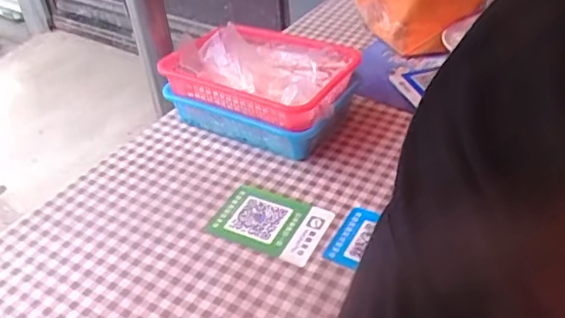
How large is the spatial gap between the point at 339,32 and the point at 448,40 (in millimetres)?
258

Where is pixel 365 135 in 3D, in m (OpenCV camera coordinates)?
(0.130, -0.036, 0.857)

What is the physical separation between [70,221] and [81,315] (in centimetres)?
15.9

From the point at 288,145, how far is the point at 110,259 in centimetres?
29.5

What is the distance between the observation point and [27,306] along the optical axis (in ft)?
2.04

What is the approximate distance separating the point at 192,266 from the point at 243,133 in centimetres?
24.3

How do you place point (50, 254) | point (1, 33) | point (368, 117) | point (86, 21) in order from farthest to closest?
point (1, 33), point (86, 21), point (368, 117), point (50, 254)

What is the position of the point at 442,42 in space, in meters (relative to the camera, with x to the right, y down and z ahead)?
(0.300, -0.218, 1.032)

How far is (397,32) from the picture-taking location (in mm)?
1057

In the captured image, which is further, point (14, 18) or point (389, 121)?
point (14, 18)

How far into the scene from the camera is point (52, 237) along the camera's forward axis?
2.306 feet

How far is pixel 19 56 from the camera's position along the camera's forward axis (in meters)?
2.20

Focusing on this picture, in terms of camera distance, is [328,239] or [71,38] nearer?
[328,239]

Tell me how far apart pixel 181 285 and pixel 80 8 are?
187.2cm

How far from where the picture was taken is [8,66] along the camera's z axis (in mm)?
2144

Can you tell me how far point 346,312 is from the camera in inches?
13.34

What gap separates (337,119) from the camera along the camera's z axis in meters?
0.88

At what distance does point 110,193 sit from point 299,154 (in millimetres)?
277

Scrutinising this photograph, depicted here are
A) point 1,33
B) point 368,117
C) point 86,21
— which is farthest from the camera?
point 1,33

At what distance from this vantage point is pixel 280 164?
81.4 centimetres

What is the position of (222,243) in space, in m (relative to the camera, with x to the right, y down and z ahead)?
(-0.076, 0.106, 0.690)

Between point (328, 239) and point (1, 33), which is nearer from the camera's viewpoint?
point (328, 239)

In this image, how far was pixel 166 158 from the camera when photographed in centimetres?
83.0
